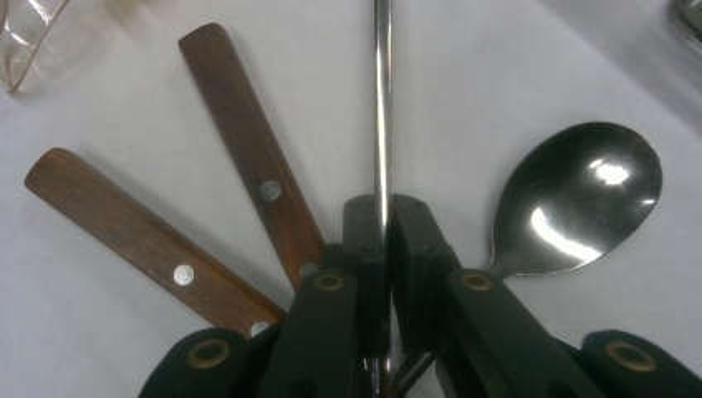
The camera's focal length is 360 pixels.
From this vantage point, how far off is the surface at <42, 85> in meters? 0.126m
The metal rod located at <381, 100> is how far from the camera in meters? 0.119m
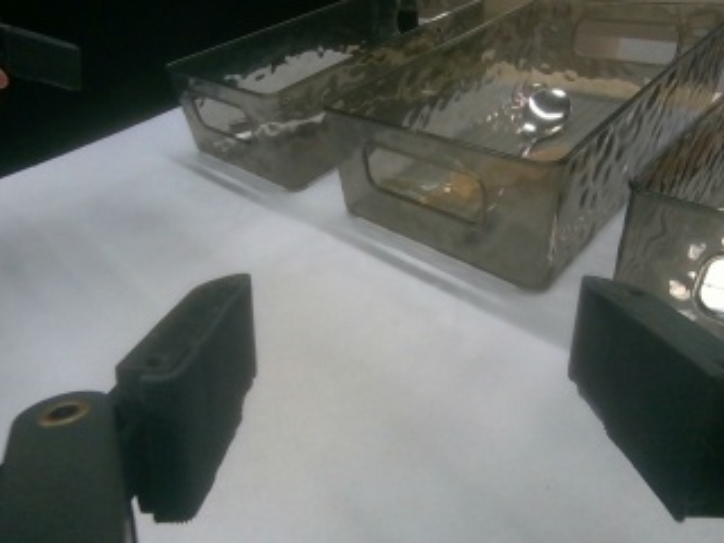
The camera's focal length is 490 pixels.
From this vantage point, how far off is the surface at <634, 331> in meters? 0.075m
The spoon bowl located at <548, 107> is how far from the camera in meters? 0.371m
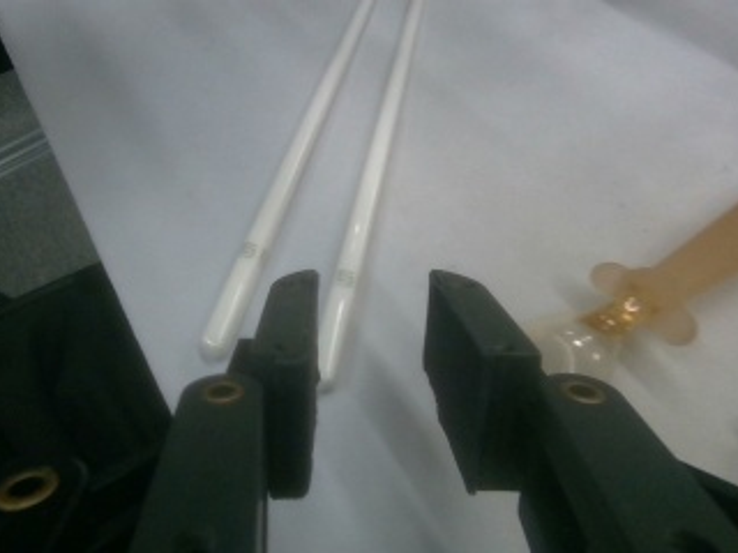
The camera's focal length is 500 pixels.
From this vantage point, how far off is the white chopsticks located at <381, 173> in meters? 0.168m
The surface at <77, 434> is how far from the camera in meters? 0.176m
